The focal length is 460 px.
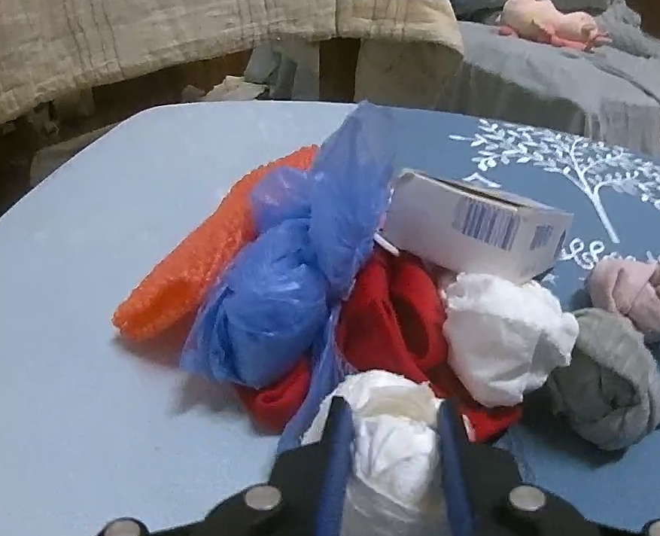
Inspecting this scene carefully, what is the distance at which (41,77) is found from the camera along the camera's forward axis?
47.5 centimetres

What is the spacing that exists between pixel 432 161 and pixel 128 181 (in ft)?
0.764

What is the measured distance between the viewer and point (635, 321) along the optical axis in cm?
17.9

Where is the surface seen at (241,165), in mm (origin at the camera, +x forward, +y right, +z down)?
(337, -67, -76)

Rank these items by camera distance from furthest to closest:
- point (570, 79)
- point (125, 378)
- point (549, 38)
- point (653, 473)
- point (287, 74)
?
point (287, 74)
point (549, 38)
point (570, 79)
point (125, 378)
point (653, 473)

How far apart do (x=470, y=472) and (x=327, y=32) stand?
659 mm

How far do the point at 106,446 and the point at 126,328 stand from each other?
0.052 metres

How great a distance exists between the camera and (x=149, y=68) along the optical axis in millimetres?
536

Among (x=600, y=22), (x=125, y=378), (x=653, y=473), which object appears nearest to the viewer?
(x=653, y=473)

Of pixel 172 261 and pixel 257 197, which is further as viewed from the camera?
pixel 172 261

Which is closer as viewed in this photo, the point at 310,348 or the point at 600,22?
the point at 310,348

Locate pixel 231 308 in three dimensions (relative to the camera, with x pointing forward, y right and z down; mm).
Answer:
(144, -31, 12)

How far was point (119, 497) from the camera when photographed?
5.51 inches

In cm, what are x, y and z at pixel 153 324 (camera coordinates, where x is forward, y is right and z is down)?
(17.9, -7.3, 2.2)

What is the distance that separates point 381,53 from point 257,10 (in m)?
0.202

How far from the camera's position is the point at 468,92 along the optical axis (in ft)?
3.228

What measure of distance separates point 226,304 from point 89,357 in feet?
0.319

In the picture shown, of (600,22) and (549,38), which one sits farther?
(600,22)

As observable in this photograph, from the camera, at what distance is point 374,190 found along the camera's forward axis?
151mm

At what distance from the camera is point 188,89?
2.071m

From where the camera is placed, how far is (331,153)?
140 millimetres

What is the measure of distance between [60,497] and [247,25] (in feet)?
1.918

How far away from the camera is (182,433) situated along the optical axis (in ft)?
0.534
